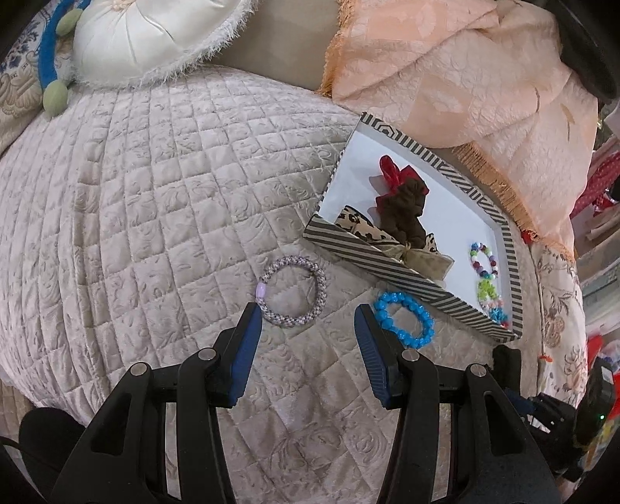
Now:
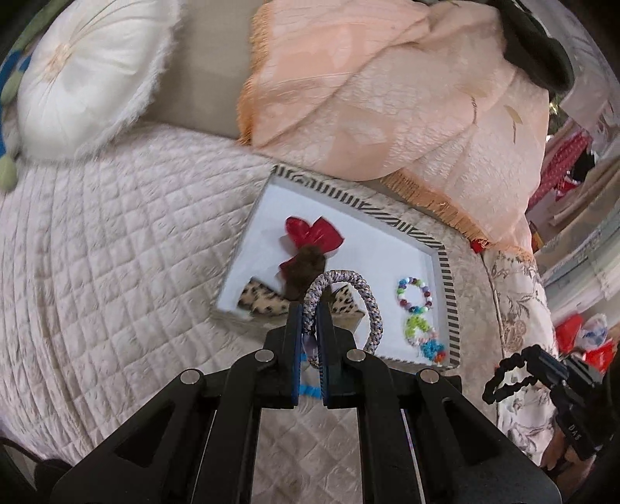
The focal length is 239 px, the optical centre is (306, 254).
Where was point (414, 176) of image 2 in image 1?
[483, 152]
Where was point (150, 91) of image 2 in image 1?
[236, 26]
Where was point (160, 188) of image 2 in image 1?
[241, 114]
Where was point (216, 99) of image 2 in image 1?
[297, 50]
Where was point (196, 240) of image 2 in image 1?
[284, 162]
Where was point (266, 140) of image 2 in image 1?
[348, 92]
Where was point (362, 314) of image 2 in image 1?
[451, 261]
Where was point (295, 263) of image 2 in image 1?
[395, 195]
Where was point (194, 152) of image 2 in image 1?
[274, 92]
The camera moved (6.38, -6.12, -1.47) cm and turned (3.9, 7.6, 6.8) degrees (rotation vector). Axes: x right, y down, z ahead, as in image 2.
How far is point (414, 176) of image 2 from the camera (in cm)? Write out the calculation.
Same point in image 1: (483, 152)
Lens distortion: too large to triangulate
Estimated depth ≈ 40.6 cm
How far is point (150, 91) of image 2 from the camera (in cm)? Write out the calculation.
Same point in image 1: (236, 26)
Lens distortion: too large to triangulate
Estimated depth ≈ 24.1 cm
